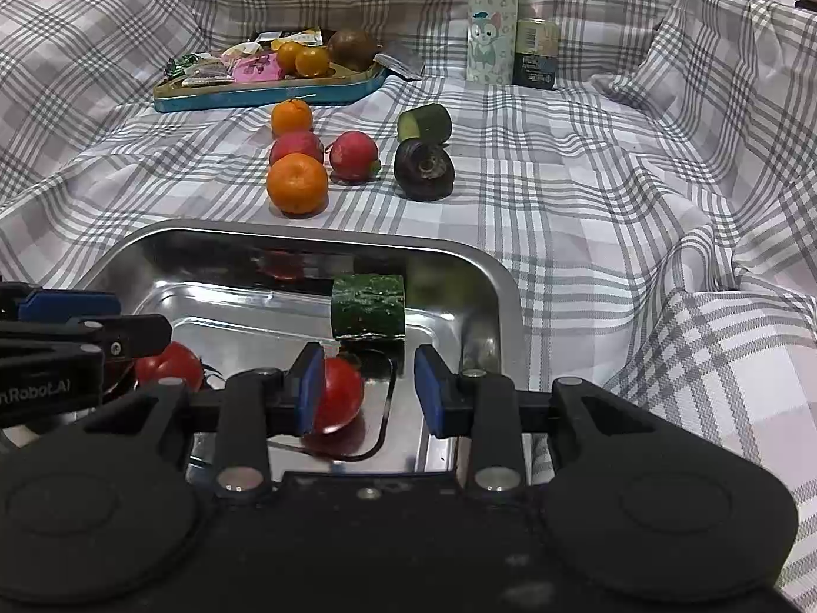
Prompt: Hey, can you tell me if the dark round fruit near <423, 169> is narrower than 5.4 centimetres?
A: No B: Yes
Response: B

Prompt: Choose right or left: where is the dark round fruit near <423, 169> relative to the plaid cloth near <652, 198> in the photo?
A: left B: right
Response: A

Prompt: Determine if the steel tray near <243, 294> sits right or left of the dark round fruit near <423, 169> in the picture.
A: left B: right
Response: A

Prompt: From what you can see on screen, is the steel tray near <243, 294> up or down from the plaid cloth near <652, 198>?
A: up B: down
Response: B

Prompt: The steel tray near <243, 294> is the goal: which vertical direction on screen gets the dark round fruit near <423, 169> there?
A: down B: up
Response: A

